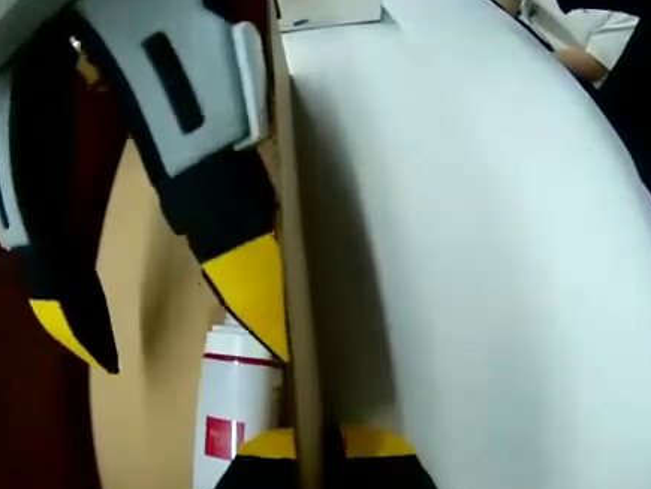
I want to know how far the spot at (144,353) is from the camera.
13.5 cm
How far is the spot at (69,437) from me, looking through this camera?
10.6 cm
Tell me the distance from the camera to the spot at (524,229).
15.2 cm
Compare the depth of the spot at (395,337) and the spot at (451,181); which is closer to the camera?
the spot at (395,337)
I'd like the distance from the camera to the spot at (463,135).
18.2 cm
